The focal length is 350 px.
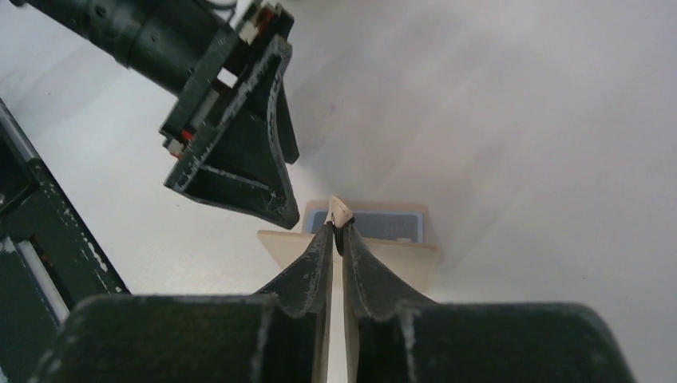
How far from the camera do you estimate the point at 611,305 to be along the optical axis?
0.24m

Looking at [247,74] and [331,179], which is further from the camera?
[331,179]

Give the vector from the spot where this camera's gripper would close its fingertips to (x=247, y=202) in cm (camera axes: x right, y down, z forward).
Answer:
(-5.8, -1.0, 6.7)

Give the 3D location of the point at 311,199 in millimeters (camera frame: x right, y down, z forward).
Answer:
(-27, 7, 312)

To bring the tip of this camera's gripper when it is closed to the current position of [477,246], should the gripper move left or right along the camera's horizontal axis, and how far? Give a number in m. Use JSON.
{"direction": "right", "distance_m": 0.109}

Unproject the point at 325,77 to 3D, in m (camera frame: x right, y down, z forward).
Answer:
(-0.017, -0.118, 0.355)

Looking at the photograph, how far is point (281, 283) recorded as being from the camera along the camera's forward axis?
84 mm

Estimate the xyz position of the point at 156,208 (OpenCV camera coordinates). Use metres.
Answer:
(-0.182, 0.017, 0.338)

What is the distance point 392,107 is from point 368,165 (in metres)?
0.06

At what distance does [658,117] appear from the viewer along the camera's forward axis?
28.0 cm

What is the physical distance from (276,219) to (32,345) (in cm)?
27.5

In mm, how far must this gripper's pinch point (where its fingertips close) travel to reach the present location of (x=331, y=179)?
168

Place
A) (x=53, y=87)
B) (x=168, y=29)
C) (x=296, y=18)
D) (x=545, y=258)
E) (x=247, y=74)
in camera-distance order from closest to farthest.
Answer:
1. (x=247, y=74)
2. (x=168, y=29)
3. (x=545, y=258)
4. (x=296, y=18)
5. (x=53, y=87)

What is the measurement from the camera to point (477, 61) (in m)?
0.33

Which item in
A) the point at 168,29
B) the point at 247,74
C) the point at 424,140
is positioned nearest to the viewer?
the point at 247,74

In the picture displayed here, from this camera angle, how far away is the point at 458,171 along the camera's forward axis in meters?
0.30

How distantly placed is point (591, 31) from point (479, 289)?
0.867 ft

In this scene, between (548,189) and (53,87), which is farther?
(53,87)

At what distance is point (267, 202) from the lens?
220 millimetres

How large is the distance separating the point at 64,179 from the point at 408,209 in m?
0.37

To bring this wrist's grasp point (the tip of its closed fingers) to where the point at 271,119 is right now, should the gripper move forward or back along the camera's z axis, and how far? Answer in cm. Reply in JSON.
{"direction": "forward", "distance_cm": 3.0}

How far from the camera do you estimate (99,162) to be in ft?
1.22

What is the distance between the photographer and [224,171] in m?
0.19

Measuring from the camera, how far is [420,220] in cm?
28.7

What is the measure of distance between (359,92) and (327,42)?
0.08 meters

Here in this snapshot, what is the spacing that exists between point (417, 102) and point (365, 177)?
0.09 meters

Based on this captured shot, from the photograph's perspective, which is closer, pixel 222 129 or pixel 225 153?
pixel 222 129
